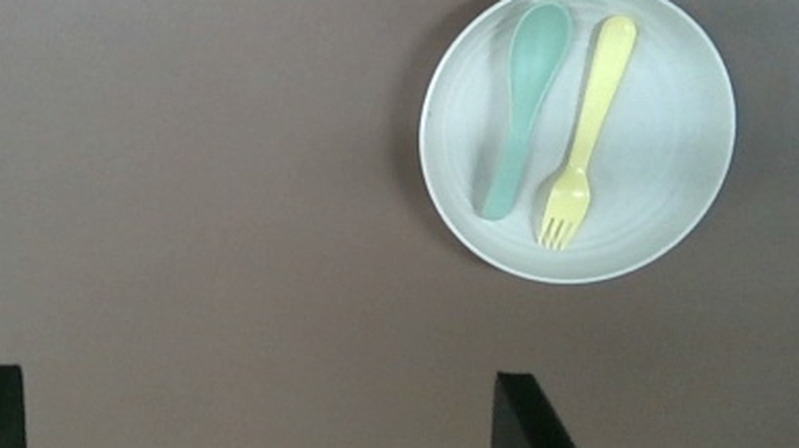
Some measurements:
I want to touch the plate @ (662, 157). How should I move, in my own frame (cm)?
Right by 24.3 cm, up by 0.3 cm, forward by 36.3 cm
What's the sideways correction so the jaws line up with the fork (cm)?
Right by 18.1 cm
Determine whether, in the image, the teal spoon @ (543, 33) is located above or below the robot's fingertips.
Above
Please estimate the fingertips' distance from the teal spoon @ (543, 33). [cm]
Roughly 38.9 cm
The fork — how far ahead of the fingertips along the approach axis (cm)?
Roughly 35.7 cm
